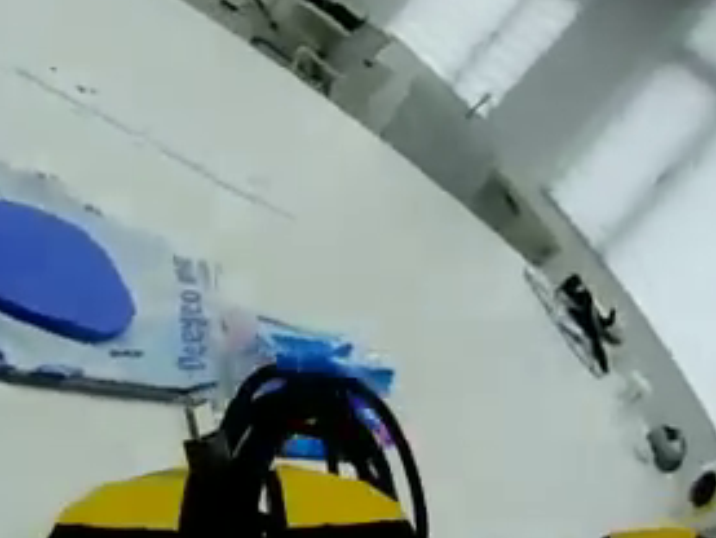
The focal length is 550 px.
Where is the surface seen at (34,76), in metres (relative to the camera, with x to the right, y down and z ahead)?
(-0.262, -0.160, 0.375)

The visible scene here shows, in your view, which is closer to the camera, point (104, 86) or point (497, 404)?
point (104, 86)

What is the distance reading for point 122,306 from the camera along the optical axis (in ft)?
0.896

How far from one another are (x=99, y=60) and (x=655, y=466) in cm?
152.0

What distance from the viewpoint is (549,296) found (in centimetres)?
152.6

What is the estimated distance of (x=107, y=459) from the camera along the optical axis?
219 millimetres

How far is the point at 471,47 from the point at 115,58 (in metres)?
3.647

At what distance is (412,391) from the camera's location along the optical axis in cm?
49.2

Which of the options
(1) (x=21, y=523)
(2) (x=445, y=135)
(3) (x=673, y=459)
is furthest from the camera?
(2) (x=445, y=135)

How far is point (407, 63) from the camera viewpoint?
13.182 feet

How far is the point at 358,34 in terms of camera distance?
327.4cm

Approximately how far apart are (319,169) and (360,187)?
99 mm

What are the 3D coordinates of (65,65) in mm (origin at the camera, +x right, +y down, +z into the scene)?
(-261, -187, 424)

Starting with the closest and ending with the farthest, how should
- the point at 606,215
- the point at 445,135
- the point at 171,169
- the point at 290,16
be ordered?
the point at 171,169
the point at 445,135
the point at 606,215
the point at 290,16

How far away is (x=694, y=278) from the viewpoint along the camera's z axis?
214.9 centimetres

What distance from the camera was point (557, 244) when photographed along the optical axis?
260.2 cm

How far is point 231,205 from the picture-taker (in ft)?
1.564

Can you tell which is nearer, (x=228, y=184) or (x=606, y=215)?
(x=228, y=184)

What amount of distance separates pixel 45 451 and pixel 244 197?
0.345 m

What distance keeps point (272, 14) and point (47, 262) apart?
3501mm

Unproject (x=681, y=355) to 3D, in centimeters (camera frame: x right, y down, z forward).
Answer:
(143.6, 38.8, 207.3)

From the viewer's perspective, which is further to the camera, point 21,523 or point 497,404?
point 497,404

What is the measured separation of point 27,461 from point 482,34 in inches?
159.45
